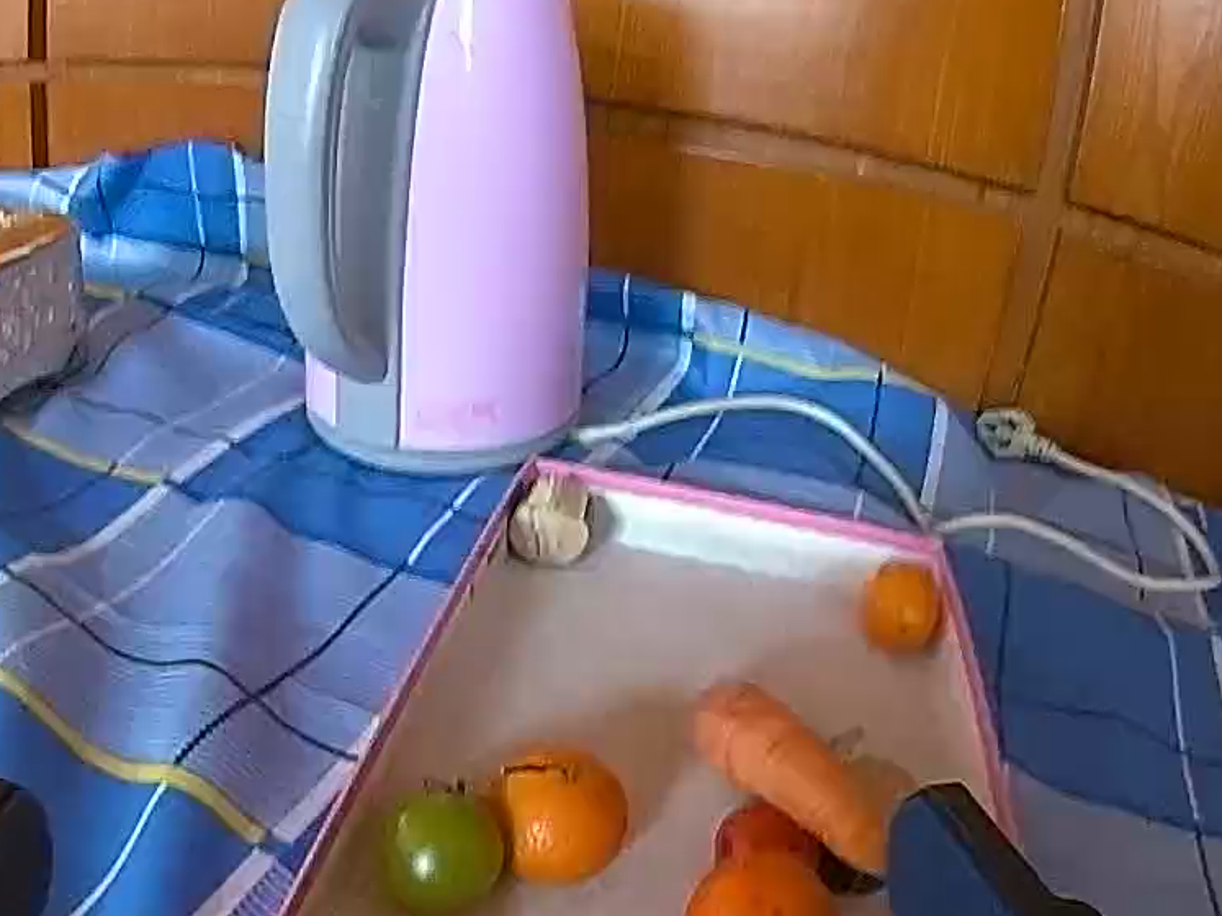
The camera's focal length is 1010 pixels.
Is it a mistake to think the pink kettle located at <435, 203> is larger in real life than the orange located at <561, 812>?
no
Which way would you flick the carrot located at <787, 767>, left or right from the camera's view, to widen its gap to the orange located at <561, 812>?
right
If a label said the orange located at <561, 812> is shorter than the pink kettle located at <435, 203>, would the label be inaccurate?
no
If this photo were printed on clear film and viewed from the back, would the carrot located at <787, 767> be on the left or right of the orange located at <561, 812>?
left
With two side-by-side cameras at this spot, which would have the bigger pixel offset between views: the green tomato located at <439, 849> or the pink kettle located at <435, 203>?
the green tomato
First claim: the green tomato located at <439, 849> is not nearer the camera than the pink kettle located at <435, 203>. Second claim: the pink kettle located at <435, 203> is not nearer the camera than the green tomato located at <439, 849>. Which is mistaken, the first claim or the second claim?
the first claim
